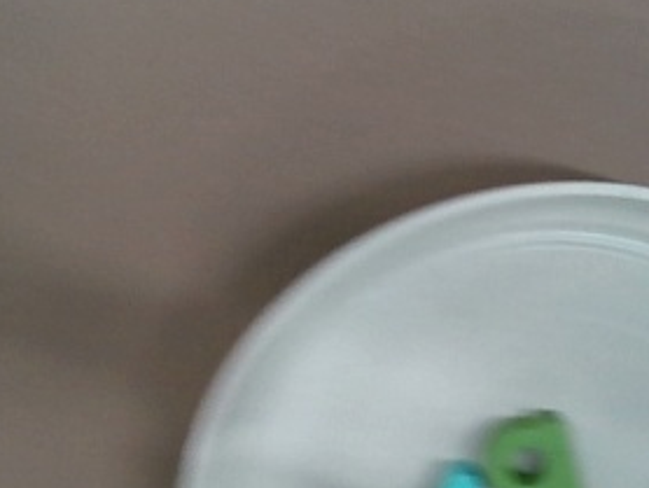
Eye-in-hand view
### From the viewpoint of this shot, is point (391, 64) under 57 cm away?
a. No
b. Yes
b

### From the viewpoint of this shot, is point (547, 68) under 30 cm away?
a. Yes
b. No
a

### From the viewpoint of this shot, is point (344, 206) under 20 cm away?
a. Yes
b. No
b

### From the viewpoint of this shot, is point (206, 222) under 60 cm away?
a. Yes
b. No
a

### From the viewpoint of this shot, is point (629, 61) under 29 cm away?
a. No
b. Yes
b

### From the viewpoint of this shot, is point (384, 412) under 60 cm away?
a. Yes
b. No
a

